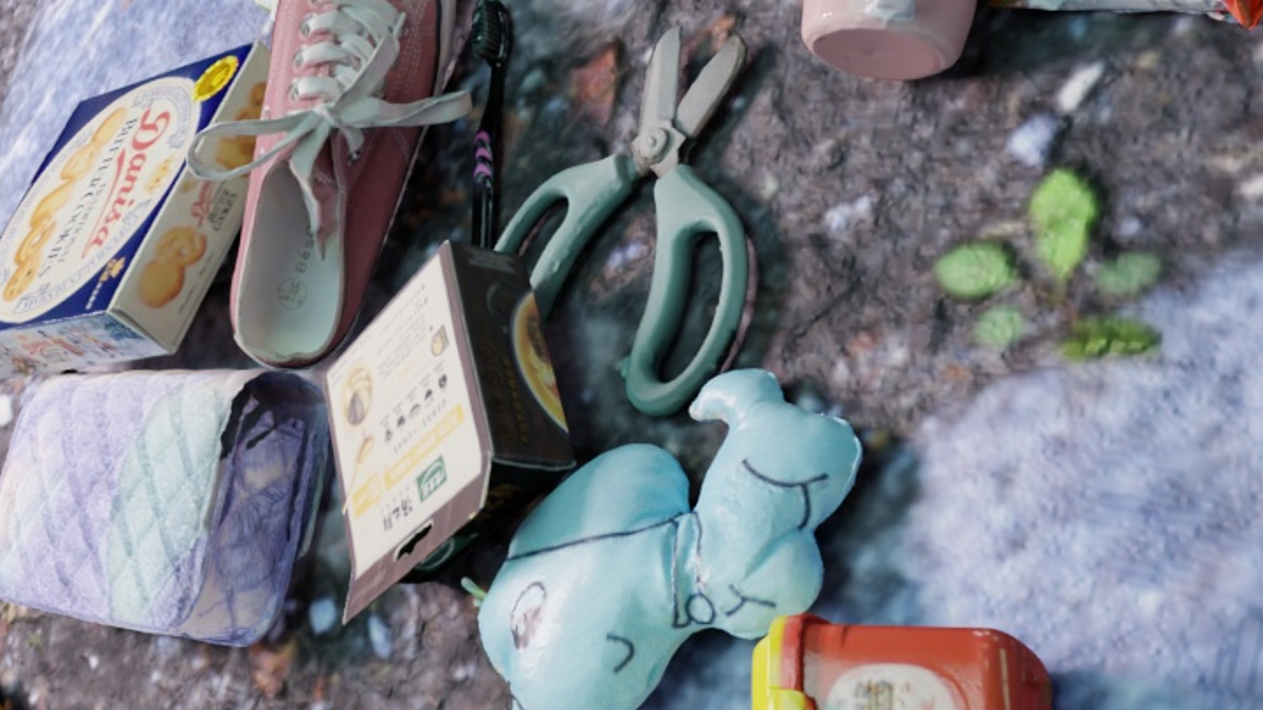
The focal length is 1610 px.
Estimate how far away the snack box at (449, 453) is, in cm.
67.3
